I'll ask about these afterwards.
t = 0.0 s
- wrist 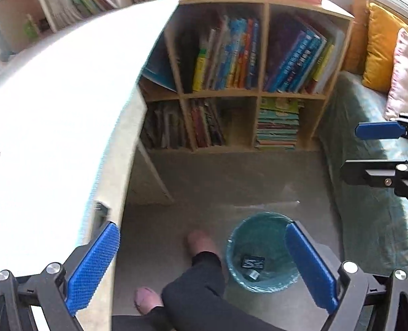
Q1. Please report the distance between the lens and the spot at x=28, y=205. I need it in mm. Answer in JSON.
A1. {"estimate_mm": 121}

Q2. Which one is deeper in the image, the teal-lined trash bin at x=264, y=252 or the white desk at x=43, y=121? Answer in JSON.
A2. {"estimate": "teal-lined trash bin"}

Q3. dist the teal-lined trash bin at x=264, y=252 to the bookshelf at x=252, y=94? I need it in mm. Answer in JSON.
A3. {"estimate_mm": 602}

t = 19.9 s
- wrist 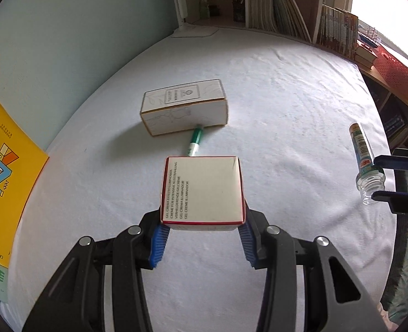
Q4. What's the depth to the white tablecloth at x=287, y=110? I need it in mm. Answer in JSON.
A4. {"estimate_mm": 239}

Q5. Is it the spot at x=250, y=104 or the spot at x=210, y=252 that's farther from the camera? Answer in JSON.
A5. {"estimate": "spot at x=250, y=104"}

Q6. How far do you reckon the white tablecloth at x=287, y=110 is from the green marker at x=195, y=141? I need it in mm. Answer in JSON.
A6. {"estimate_mm": 157}

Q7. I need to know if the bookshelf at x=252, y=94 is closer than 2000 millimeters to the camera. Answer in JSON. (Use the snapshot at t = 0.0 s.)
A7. {"estimate": true}

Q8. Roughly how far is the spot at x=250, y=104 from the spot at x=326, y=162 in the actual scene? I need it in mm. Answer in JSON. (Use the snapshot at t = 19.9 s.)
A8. {"estimate_mm": 147}

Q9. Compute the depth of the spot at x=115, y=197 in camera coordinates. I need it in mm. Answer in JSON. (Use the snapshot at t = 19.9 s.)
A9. {"estimate_mm": 197}

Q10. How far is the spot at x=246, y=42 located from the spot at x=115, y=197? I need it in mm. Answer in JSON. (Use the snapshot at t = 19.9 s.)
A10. {"estimate_mm": 498}

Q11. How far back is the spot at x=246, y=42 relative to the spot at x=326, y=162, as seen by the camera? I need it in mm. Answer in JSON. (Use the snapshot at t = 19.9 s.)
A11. {"estimate_mm": 196}

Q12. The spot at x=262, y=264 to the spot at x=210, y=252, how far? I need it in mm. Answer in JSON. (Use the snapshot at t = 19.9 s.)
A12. {"estimate_mm": 104}

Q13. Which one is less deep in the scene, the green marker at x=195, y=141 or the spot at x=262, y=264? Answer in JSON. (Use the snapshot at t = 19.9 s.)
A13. {"estimate": "spot at x=262, y=264"}

